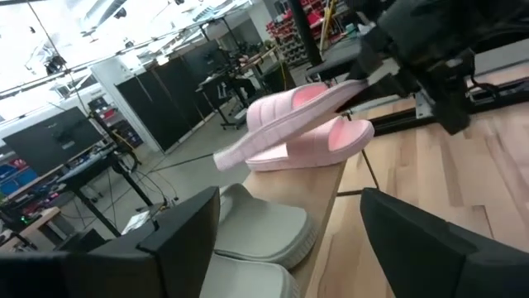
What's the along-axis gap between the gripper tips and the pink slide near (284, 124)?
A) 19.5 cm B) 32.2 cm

A) 19.5 cm

